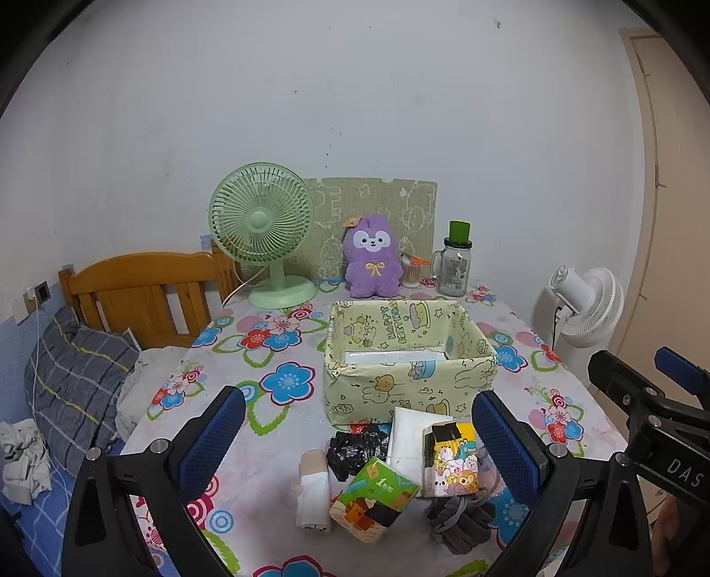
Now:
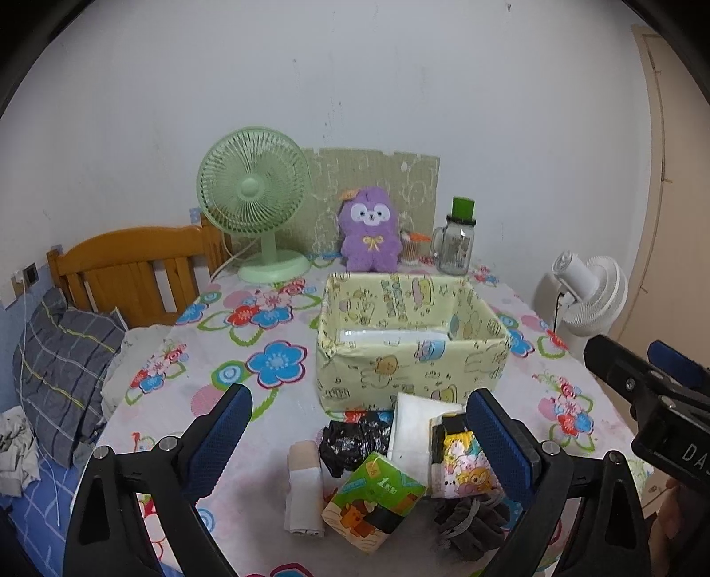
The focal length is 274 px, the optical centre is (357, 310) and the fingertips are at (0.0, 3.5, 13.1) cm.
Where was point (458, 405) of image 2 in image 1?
[450, 417]
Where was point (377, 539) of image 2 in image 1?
[376, 532]
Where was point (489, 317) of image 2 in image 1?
[478, 337]
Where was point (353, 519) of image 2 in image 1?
[355, 514]
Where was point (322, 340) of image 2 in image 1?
[328, 362]
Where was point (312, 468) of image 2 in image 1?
[320, 473]
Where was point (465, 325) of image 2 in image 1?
[458, 345]
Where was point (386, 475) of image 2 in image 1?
[384, 476]
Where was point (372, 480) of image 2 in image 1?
[372, 480]
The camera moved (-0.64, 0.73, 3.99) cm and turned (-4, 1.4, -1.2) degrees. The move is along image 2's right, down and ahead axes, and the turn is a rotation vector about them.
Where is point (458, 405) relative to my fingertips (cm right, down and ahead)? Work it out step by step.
In image 1: (450, 417)
Lens distortion: small
Without the rotation = (450, 417) rotated by (4, -1.4, 1.2) degrees = (438, 397)
Parallax in x = 438 - 458 = -20 px
Pixels from centre = 438 - 357 = 81 px
Depth = (focal length · move right - pixels from centre · move ahead) / parallax = (274 · (-0.64) - 81 · 3.99) / (-20) = (-175.36 - 323.19) / (-20) = -498.55 / (-20) = 24.9 cm
Right of the camera ≈ 10.1 cm
Down from the camera ≈ 9.6 cm
Offset = (right, down, depth) - fingertips = (10.1, 9.6, 24.9) - (0.0, 3.5, 13.1) = (10.1, 6.1, 11.8) cm
Would closing now pinch that exact spot? no
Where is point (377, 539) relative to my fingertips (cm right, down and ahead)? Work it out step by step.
In image 1: (376, 532)
Lens distortion: noticeable, but triangulation still works here
Without the rotation = (376, 532) rotated by (4, -1.4, 1.2) degrees = (364, 502)
Parallax in y = 502 - 539 = -37 px
Pixels from centre = 502 - 310 = 192 px
Depth = (focal length · move down - pixels from centre · move ahead) / parallax = (274 · 0.73 - 192 · 3.99) / (-37) = (200.02 - 766.08) / (-37) = -566.06 / (-37) = 15.3 cm
Right of the camera ≈ 1.5 cm
Down from the camera ≈ 17.4 cm
Offset = (right, down, depth) - fingertips = (1.5, 17.4, 15.3) - (0.0, 3.5, 13.1) = (1.5, 13.9, 2.2) cm
Would closing now pinch that exact spot? no
